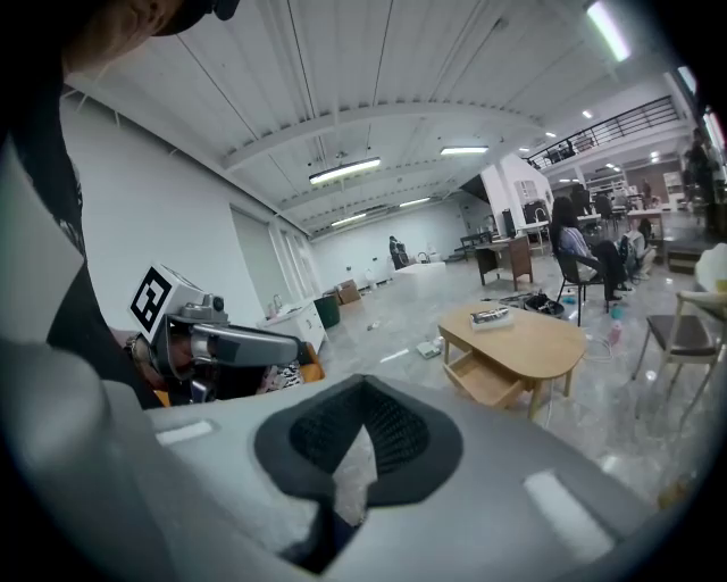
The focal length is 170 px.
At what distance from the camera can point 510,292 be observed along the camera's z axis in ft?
6.997

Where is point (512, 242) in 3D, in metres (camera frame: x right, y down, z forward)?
(2.125, -0.685, 1.981)

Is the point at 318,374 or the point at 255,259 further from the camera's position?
the point at 255,259

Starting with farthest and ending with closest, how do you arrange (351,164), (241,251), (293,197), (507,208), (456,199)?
(456,199) → (507,208) → (293,197) → (351,164) → (241,251)

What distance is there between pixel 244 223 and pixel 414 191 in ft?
16.403

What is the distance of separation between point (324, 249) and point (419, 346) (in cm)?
442.3

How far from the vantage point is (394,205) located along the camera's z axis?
16.883 ft

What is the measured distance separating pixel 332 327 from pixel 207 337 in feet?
11.599

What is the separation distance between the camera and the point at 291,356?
0.506 ft

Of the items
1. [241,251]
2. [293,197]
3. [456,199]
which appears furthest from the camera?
[456,199]

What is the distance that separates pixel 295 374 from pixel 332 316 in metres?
2.229

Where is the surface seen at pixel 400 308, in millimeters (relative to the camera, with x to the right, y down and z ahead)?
(690, 363, 3323)

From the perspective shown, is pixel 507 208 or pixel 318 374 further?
pixel 507 208

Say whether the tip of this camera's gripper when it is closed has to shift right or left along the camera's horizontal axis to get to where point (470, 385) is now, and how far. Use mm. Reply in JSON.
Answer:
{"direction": "right", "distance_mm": 543}

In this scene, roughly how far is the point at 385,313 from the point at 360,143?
9.997ft

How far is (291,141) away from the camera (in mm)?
1512

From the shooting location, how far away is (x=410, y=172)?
3469 mm

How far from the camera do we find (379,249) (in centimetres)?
534.5

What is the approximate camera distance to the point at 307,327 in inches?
82.13

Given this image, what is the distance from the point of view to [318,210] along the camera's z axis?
15.319ft

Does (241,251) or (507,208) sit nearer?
(241,251)

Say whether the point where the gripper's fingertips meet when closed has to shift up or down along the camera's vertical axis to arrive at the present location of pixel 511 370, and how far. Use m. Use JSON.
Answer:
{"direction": "down", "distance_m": 0.290}

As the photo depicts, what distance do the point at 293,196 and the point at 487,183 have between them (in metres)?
5.435

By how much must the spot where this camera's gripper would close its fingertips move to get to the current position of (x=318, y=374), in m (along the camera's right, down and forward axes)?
(-0.411, 0.703, 1.316)

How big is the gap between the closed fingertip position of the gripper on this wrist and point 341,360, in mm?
2181

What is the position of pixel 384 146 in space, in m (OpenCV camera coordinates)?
(0.339, -2.542, 2.500)

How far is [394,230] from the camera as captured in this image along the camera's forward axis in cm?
529.2
